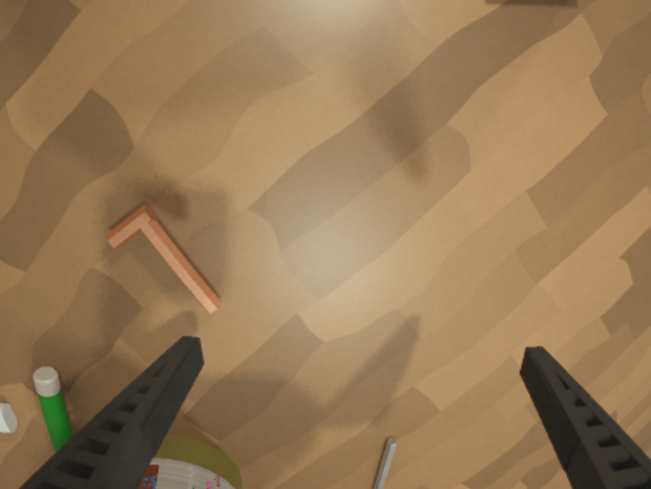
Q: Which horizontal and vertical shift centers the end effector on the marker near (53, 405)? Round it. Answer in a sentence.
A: To face the marker near (53, 405) head-on, the hand should translate 13 cm to the left and 5 cm down.
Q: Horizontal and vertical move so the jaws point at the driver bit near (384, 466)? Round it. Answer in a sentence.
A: Depth aside, aligning with the driver bit near (384, 466) needs a move of 1 cm to the right and 11 cm down.
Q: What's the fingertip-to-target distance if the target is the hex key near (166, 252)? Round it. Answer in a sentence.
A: The gap between the jaw tips and the hex key near (166, 252) is about 8 cm.
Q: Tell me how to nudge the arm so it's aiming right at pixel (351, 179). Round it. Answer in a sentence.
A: To point right at pixel (351, 179), I need to shift 0 cm to the left and 3 cm up.
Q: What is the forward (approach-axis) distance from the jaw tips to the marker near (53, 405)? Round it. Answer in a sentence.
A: Along the gripper's pointing direction, the marker near (53, 405) lies ahead of the fingertips by 2 cm.
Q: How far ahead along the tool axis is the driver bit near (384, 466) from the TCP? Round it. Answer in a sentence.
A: Moving straight along its axis, the tool tip reaches the level of the driver bit near (384, 466) after 6 cm.
